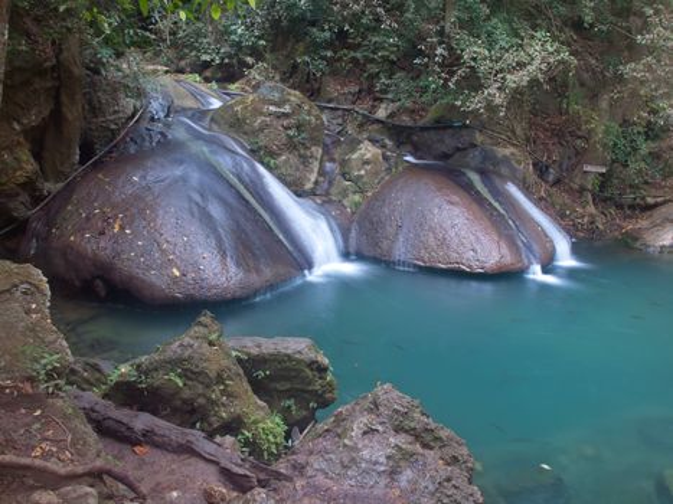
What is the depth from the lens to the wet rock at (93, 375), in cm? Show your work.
Edge pixels: (67, 370), (111, 381)
True size parallel to the image plane: about 27.6 cm
Apparent size = sqrt((111 - 67)^2 + (381 - 370)^2) = 45 px
Focal length: about 640 px
Depth = focal length * true size / apparent size = 640 * 27.6 / 45 = 392.5 cm
